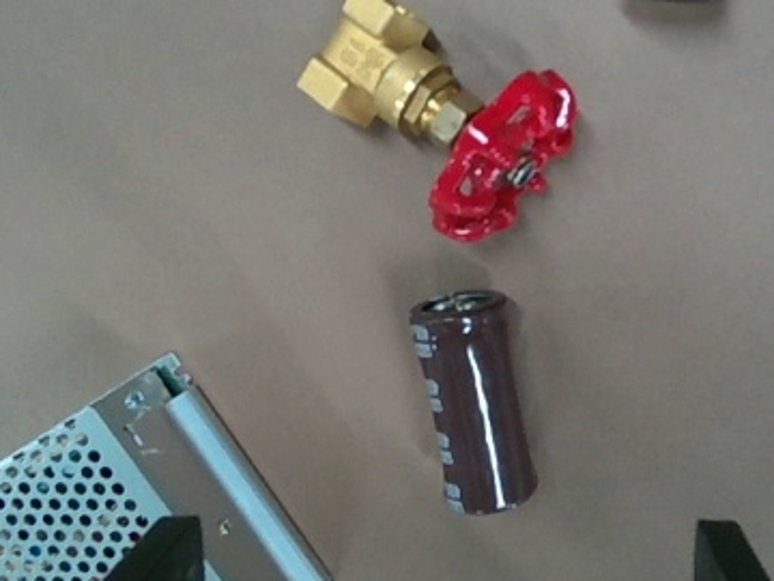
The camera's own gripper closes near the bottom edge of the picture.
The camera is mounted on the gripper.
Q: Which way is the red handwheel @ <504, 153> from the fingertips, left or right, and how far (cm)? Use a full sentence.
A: Relative to the jaws, the side-to-side position of the red handwheel @ <504, 153> is 1.1 centimetres right.
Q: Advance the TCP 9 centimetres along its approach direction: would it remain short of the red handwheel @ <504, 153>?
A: Nope.
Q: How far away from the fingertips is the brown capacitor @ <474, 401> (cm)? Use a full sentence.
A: The Euclidean distance from the gripper fingertips to the brown capacitor @ <474, 401> is 7.7 centimetres.
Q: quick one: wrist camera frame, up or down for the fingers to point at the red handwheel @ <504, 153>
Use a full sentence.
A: In the camera picture, the jaws need to travel toward the red handwheel @ <504, 153> by going up.
